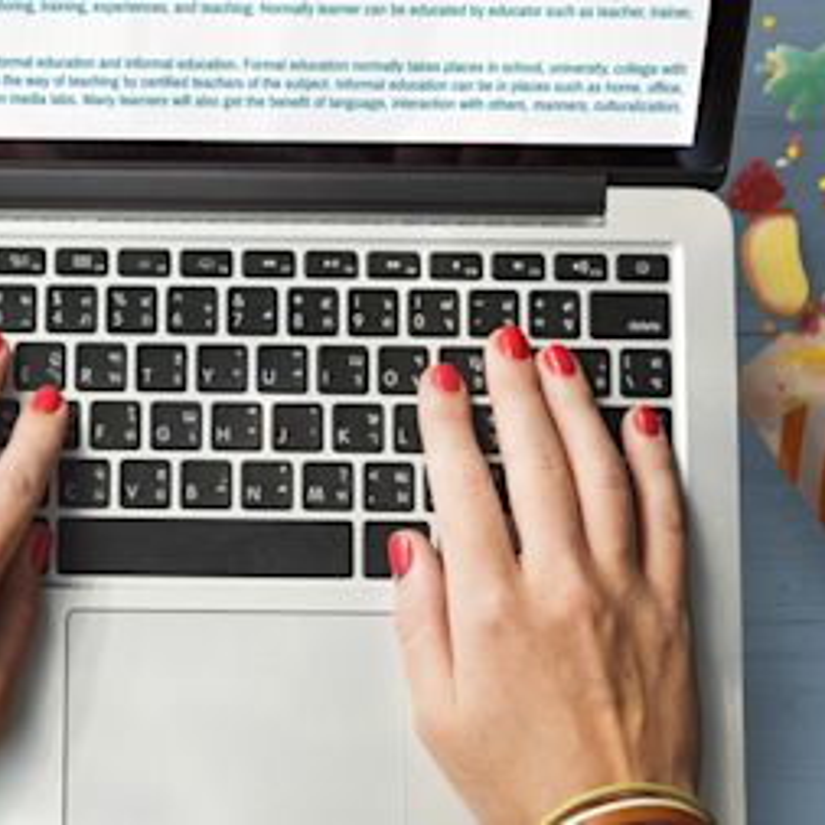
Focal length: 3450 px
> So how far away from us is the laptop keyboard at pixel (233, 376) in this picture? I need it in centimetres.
109.0 centimetres
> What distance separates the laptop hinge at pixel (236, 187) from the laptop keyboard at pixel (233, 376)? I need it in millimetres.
62 millimetres
